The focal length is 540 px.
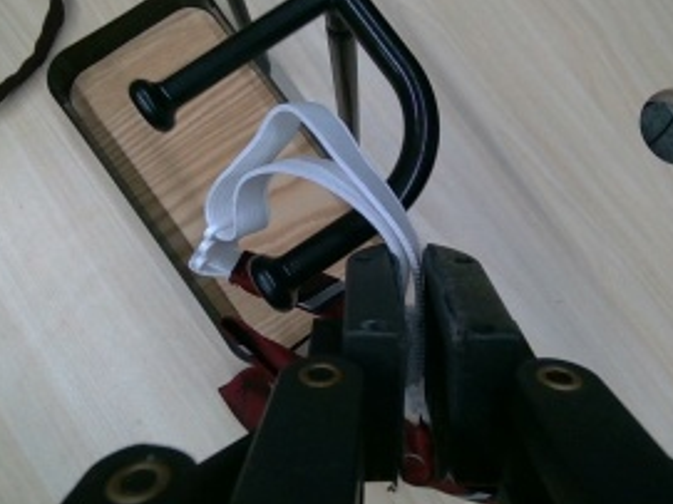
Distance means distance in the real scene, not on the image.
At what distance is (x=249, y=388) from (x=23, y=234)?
0.157m

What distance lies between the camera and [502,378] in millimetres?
73

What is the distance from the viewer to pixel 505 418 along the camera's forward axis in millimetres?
72

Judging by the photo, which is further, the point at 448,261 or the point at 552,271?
the point at 552,271

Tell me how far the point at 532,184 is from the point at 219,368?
206 mm

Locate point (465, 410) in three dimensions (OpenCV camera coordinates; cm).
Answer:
(1.8, 2.2, 7.4)

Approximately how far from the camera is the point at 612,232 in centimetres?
30.7

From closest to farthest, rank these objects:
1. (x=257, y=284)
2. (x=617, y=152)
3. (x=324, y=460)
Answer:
(x=324, y=460)
(x=257, y=284)
(x=617, y=152)

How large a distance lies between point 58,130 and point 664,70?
0.363 metres

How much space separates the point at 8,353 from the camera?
0.964ft

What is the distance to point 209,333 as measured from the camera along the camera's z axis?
0.297m

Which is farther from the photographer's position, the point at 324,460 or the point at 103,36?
the point at 103,36

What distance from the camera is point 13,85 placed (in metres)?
0.310

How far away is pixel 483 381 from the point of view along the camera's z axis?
0.073 metres

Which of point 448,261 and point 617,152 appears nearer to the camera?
point 448,261

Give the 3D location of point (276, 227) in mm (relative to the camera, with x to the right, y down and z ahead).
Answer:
(-32, -14, 296)

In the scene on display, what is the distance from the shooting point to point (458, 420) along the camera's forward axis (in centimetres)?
7.5

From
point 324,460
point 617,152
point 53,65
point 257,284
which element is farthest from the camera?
point 617,152

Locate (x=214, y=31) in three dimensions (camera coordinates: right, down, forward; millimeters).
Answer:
(-70, -127, 311)

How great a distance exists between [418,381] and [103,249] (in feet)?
0.839

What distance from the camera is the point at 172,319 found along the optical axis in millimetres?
298

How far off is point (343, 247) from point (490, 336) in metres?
0.030

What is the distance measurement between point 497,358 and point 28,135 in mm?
319
